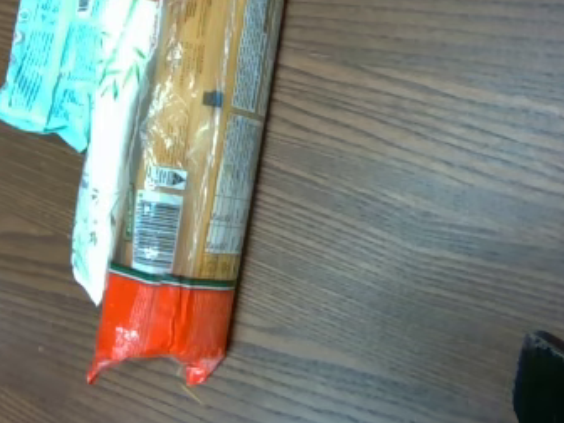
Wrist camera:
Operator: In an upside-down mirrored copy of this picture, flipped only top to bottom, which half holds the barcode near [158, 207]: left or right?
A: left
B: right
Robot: A
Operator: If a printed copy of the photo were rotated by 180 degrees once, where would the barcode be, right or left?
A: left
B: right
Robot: B
